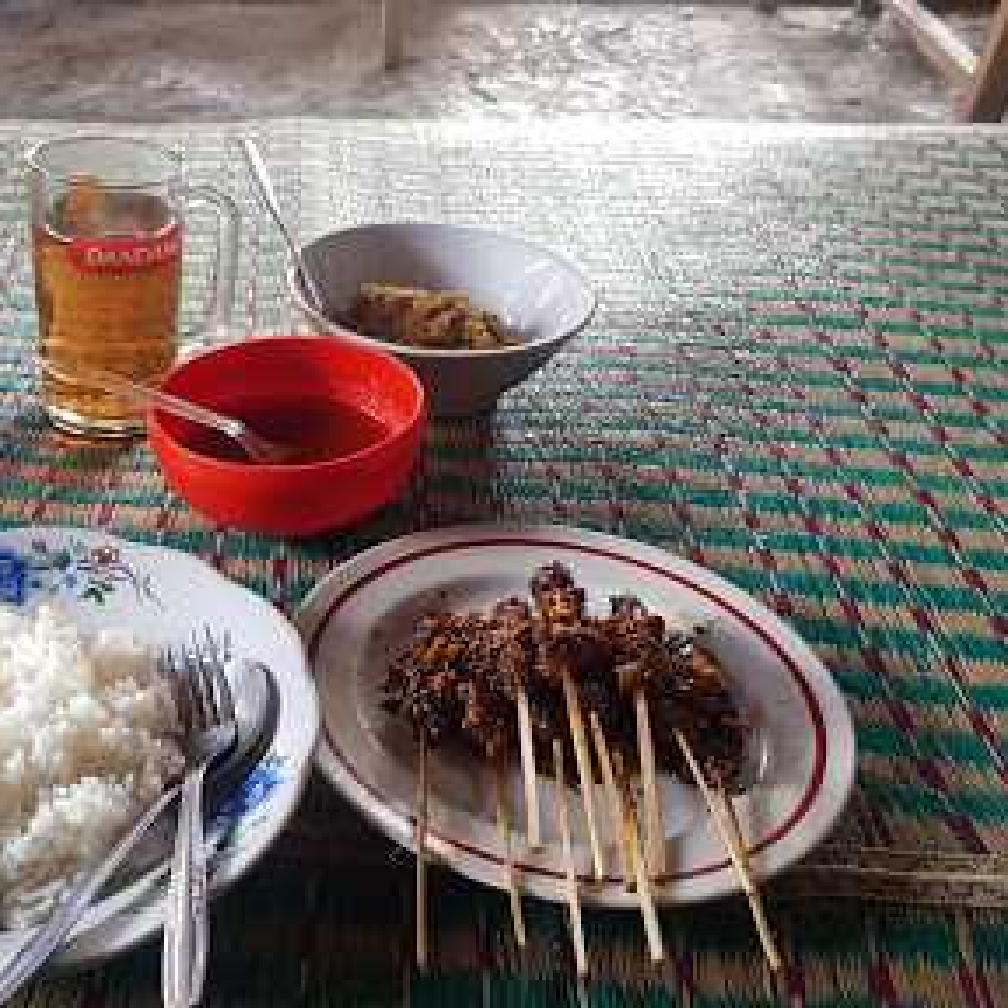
What's the camera depth reading for the glass of iced tea located at (117, 274)? No need to be exact. 685 mm.
Determine the additional camera distance of the spot at (817, 572) over the spot at (624, 673). No need to be exact. 128 mm.
Which is nearest the camera out of the ceramic bowl with food located at (470, 274) and the plate with satay located at (572, 715)? The plate with satay.
camera to the spot at (33, 750) distance pls
No need to be exact. 492 mm.
